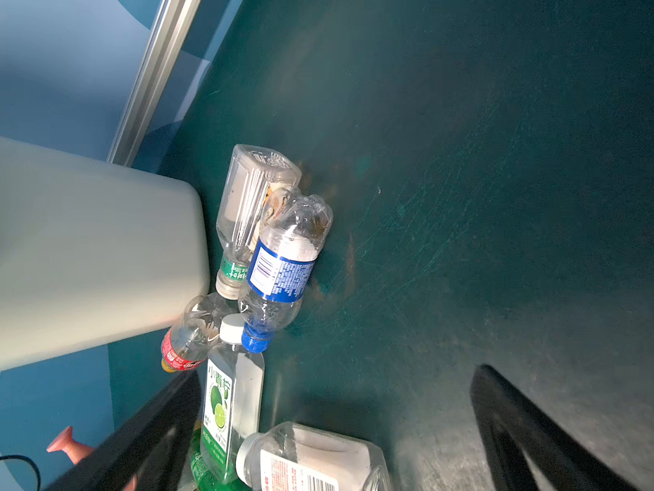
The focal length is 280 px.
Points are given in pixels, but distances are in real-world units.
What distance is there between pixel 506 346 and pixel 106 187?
41.0cm

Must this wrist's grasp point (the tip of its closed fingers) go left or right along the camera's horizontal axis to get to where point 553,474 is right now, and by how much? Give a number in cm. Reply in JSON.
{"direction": "right", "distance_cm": 4.9}

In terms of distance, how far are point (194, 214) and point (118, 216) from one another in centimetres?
9.2

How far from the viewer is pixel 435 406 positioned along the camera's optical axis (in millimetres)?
201

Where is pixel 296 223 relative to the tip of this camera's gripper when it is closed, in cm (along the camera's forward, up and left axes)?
(12.0, 6.1, 2.4)

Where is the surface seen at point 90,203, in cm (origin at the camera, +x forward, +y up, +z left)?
(29.8, 4.3, 25.7)

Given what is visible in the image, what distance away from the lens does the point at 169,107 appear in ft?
1.507

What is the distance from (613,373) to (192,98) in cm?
57.3

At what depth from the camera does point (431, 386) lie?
0.664 feet

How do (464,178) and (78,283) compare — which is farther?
(78,283)

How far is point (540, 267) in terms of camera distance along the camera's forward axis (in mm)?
160

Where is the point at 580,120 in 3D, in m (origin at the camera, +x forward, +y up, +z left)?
(0.146, 0.065, -0.140)

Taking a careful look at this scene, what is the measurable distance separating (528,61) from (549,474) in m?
0.195

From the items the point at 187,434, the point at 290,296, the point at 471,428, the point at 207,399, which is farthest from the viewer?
the point at 207,399

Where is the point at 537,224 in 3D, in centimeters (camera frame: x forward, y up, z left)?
(16.0, 1.2, -12.3)

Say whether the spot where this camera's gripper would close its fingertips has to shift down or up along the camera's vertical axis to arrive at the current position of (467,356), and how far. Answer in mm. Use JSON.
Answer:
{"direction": "down", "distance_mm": 24}

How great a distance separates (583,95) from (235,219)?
0.868ft

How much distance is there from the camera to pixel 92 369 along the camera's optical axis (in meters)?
0.755

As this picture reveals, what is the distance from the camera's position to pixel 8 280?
0.240 metres

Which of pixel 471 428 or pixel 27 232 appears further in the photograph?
pixel 27 232

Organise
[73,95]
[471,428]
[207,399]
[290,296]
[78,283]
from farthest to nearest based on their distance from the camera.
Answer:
1. [73,95]
2. [207,399]
3. [78,283]
4. [290,296]
5. [471,428]

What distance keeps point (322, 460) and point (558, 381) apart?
16.8 centimetres

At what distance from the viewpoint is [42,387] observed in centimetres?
69.0

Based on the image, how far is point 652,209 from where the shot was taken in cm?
13.1

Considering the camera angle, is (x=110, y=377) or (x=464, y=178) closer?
(x=464, y=178)

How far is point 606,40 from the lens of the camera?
0.138 meters

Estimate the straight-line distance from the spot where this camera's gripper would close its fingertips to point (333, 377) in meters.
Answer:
0.176
